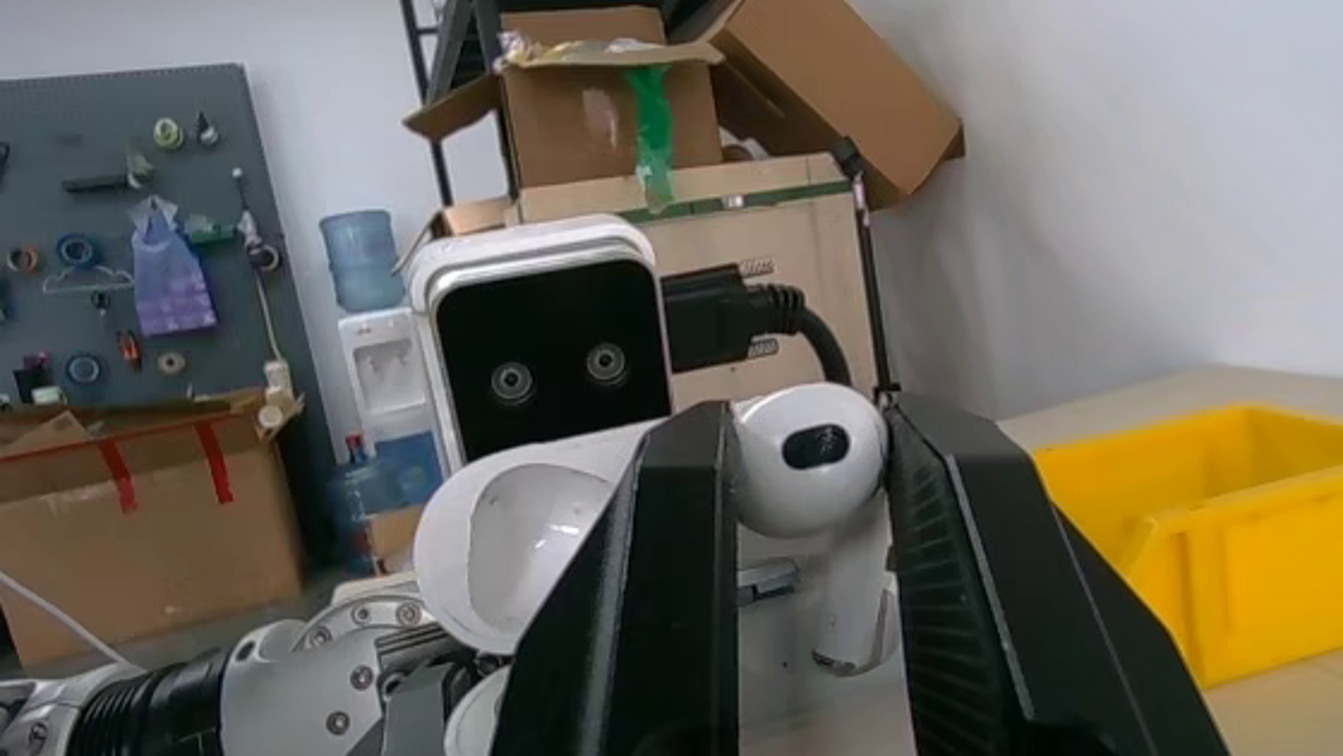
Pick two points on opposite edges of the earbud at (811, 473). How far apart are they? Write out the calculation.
True size ≈ 1.5 cm
Edges: (811, 385), (811, 534)
Apparent size = 534 − 385 = 149 px
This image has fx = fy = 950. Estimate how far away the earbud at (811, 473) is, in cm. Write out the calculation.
Distance from the camera = focal length × true size / apparent size = 950 × 1.5 / 149 = 9.6 cm
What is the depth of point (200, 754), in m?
0.219
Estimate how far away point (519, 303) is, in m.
0.164
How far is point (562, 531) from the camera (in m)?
0.131
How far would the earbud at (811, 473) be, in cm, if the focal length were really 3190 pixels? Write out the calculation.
Distance from the camera = focal length × true size / apparent size = 3190 × 1.5 / 149 = 32.1 cm
